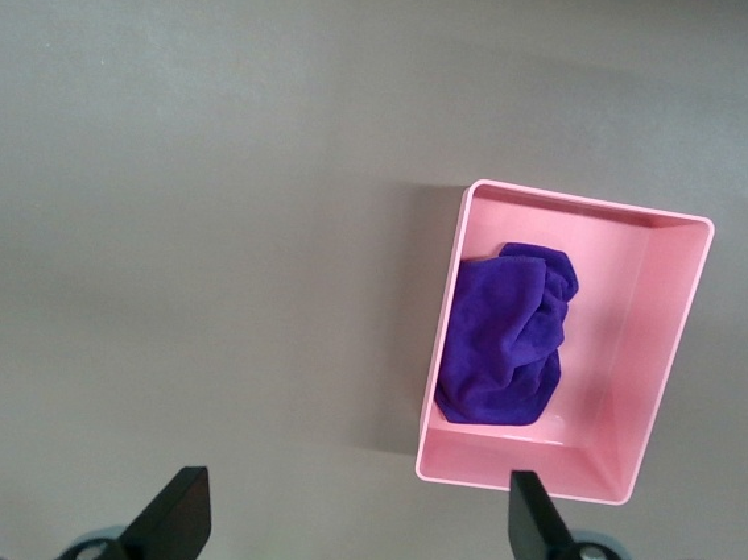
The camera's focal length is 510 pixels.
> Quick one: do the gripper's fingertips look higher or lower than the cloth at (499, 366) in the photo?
lower
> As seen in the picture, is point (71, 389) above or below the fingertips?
above
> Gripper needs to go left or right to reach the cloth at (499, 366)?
right
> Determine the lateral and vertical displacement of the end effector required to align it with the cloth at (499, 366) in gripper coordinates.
right: 0.131 m, down: 0.072 m
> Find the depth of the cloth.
about 0.592 m
